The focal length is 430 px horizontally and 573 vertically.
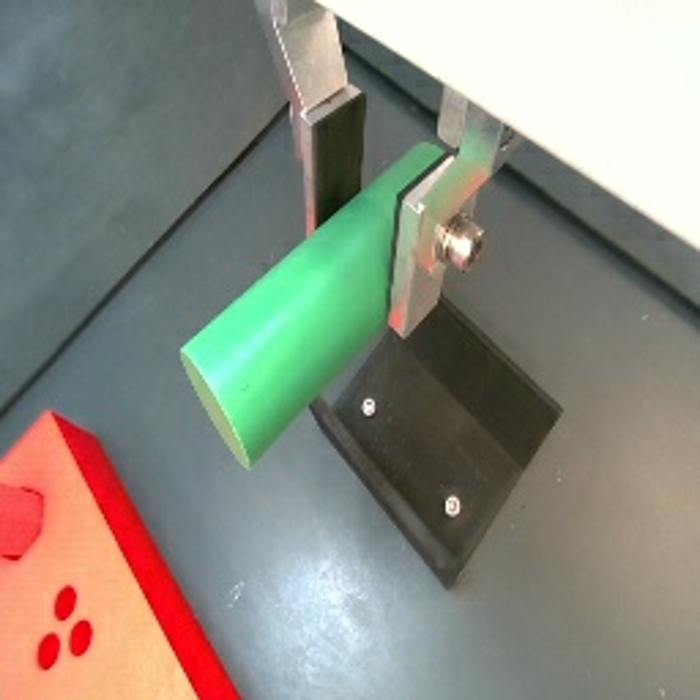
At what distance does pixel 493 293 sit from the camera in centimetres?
32.9

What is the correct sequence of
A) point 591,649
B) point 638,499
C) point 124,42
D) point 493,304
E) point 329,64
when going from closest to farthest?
point 329,64 → point 591,649 → point 638,499 → point 493,304 → point 124,42

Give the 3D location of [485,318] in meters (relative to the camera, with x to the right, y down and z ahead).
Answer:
(0.109, -0.020, 0.324)

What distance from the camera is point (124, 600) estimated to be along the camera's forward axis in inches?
9.84

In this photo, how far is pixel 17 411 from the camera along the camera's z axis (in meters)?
0.365

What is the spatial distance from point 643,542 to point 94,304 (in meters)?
0.439

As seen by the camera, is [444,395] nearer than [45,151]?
Yes

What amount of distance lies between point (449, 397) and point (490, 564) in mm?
85

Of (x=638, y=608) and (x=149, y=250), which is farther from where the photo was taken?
(x=149, y=250)

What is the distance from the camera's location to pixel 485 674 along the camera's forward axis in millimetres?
253

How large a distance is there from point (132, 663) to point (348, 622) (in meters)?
0.127

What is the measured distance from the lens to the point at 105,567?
258 millimetres

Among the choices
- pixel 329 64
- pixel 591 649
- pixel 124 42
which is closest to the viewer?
pixel 329 64

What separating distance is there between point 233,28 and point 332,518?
13.17 inches

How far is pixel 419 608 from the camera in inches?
10.60

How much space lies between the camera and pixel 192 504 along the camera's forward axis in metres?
0.314

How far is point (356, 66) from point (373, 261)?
1.127 ft

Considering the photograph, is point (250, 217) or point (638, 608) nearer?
point (638, 608)

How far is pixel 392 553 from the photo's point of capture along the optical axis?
28.2 cm

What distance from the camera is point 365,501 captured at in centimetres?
29.6

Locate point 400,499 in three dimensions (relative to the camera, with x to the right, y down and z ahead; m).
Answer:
(0.032, 0.060, 0.236)

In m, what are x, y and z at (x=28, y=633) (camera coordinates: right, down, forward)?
(-0.186, 0.125, 0.253)

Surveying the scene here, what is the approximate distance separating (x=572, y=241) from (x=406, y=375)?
0.157m
